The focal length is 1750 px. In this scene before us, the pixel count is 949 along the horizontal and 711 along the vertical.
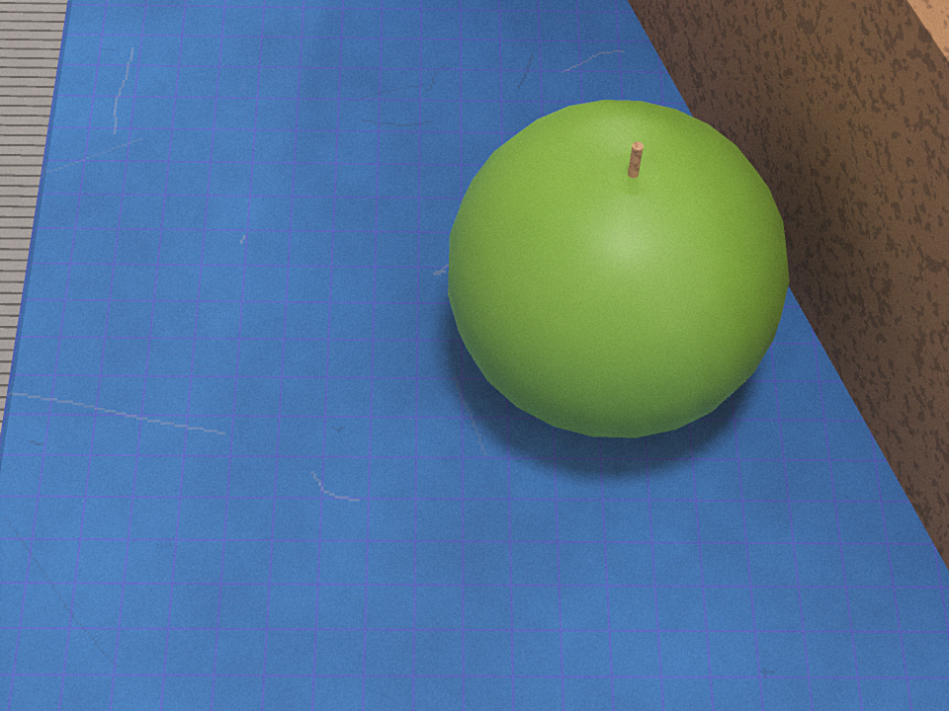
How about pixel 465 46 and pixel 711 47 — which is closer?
pixel 711 47

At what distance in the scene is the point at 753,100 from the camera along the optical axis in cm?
46.4

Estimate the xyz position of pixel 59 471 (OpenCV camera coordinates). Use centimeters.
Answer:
(-10.5, 2.9, 44.2)

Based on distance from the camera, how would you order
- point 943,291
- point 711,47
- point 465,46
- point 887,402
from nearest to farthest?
point 943,291, point 887,402, point 711,47, point 465,46

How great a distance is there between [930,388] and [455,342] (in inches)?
4.91

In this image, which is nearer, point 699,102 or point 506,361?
point 506,361

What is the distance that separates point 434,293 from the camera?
474mm

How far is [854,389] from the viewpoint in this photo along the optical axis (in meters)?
0.456

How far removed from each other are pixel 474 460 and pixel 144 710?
0.102 meters

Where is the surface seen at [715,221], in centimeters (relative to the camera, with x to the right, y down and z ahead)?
(5.5, -3.1, 39.8)

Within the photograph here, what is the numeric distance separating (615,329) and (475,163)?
0.119m

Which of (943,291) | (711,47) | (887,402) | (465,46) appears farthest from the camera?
(465,46)

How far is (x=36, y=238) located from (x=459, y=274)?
0.132m

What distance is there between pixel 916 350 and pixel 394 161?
0.161 metres

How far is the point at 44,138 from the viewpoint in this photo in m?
1.590

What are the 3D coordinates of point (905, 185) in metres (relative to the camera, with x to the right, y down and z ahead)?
(0.098, -0.039, 0.397)

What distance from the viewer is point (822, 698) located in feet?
1.364

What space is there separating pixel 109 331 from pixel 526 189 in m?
0.129

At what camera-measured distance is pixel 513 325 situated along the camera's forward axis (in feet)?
1.323

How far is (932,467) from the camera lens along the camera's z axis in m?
0.426

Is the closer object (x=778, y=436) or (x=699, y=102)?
(x=778, y=436)

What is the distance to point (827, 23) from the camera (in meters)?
0.410

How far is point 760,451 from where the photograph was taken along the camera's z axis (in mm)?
451
